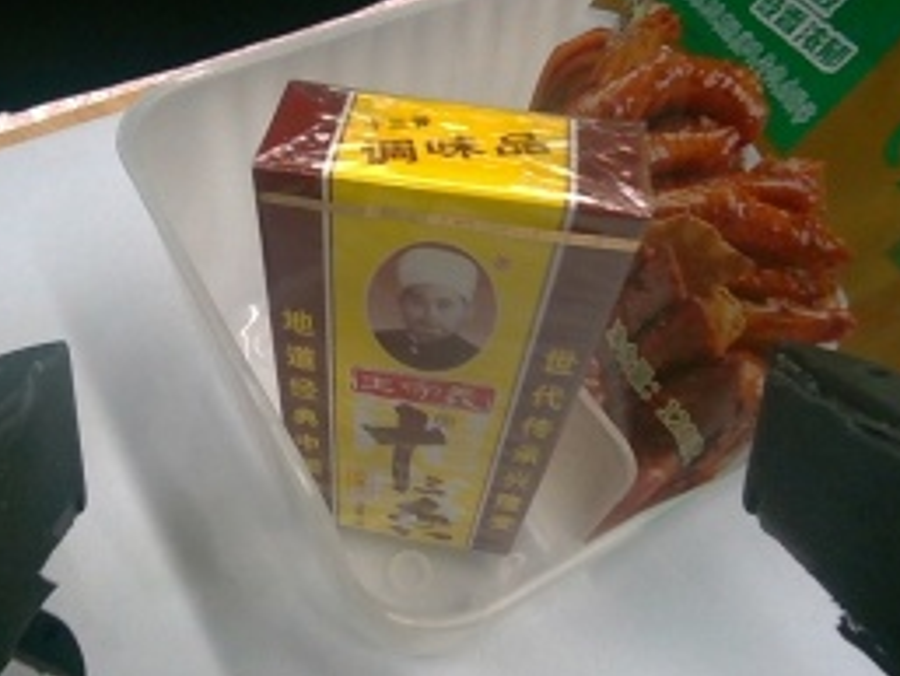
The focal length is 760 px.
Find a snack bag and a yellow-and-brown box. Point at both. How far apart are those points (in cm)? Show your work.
Snack bag: pixel (852, 50), depth ≈ 15.0 cm
Yellow-and-brown box: pixel (457, 215), depth ≈ 11.5 cm
Gap across the image ≈ 9.2 cm
Depth gap = 15.0 - 11.5 = 3.5 cm
Distance = √(gap across the image² + depth gap²) = √(9.2² + 3.5²) = 9.8 cm
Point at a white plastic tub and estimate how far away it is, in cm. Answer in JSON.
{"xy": [460, 43], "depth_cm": 23.6}
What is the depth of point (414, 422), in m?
0.159
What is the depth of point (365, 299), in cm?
13.3
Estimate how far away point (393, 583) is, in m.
0.204
